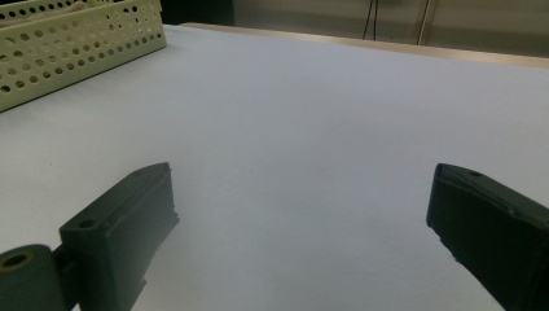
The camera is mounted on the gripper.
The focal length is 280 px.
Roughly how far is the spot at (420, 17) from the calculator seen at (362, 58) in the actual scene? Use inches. No calculator in view, so I can't say.
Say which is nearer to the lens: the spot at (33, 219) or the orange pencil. I'd need a view that shows the orange pencil, and this one doesn't.
